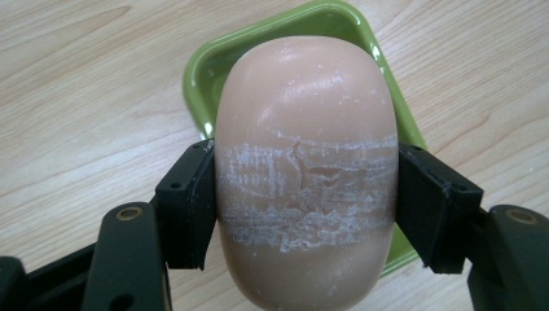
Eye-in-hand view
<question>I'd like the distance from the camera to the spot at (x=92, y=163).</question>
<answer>roughly 14.9 centimetres</answer>
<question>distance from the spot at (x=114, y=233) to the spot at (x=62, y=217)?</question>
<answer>roughly 11.6 centimetres</answer>
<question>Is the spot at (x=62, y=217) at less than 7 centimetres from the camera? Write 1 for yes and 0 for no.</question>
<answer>0</answer>
